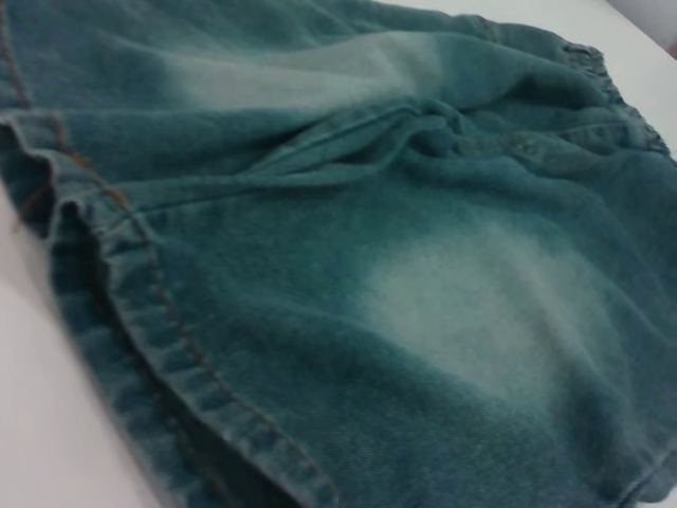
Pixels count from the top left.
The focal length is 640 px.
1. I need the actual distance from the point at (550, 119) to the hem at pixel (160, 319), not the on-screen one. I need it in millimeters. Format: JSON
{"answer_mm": 347}
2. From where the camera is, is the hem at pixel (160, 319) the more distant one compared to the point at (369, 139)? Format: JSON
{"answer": false}
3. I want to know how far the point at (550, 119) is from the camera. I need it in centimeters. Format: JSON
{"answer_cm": 45.9}
